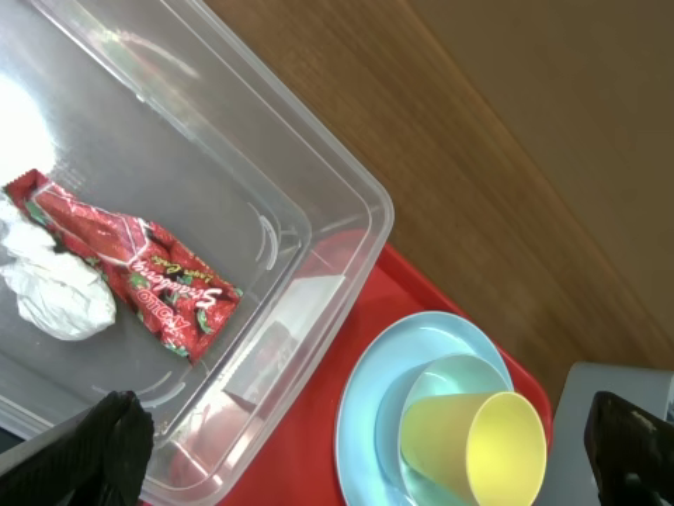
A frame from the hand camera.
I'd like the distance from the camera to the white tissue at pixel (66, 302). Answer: About 22.4 cm
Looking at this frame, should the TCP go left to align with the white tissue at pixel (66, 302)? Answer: Yes
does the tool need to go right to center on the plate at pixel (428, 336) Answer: Yes
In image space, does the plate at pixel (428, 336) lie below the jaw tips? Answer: No
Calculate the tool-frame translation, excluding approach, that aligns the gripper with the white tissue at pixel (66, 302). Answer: Left: 14.9 cm / down: 4.8 cm
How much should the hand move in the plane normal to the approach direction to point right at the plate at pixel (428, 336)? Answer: Right: 5.1 cm / down: 15.8 cm
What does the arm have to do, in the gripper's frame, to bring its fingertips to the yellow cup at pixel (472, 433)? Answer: Right: 6.3 cm / down: 14.7 cm / forward: 13.0 cm
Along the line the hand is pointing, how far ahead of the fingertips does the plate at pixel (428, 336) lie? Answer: About 24.3 cm
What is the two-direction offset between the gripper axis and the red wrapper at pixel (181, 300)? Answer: Left: 11.2 cm / down: 7.3 cm
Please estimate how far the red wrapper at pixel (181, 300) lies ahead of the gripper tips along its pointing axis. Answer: About 16.3 cm
